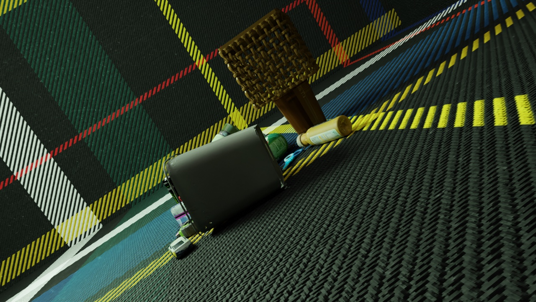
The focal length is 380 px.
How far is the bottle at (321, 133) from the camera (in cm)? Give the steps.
Edge pixels: (296, 142), (351, 123)
Real size ≈ 15.7 cm
Size in the image = √((351 − 296)² + (142 − 123)²) = 58 px
Distance from the camera = focal length × real size / size in the image = 380 × 15.7 / 58 = 102.9 cm
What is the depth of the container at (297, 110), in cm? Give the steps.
Edge pixels: (290, 90), (310, 127)
Real size ≈ 13.8 cm
Size in the image = √((310 − 290)² + (127 − 90)²) = 42 px
Distance from the camera = focal length × real size / size in the image = 380 × 13.8 / 42 = 124.9 cm
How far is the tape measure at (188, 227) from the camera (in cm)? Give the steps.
Edge pixels: (176, 235), (194, 226)
Real size ≈ 5.3 cm
Size in the image = √((194 − 176)² + (235 − 226)²) = 20 px
Distance from the camera = focal length × real size / size in the image = 380 × 5.3 / 20 = 100.7 cm
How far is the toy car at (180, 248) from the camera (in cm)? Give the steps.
Edge pixels: (172, 254), (189, 239)
Real size ≈ 5.2 cm
Size in the image = √((189 − 172)² + (254 − 239)²) = 23 px
Distance from the camera = focal length × real size / size in the image = 380 × 5.2 / 23 = 85.9 cm
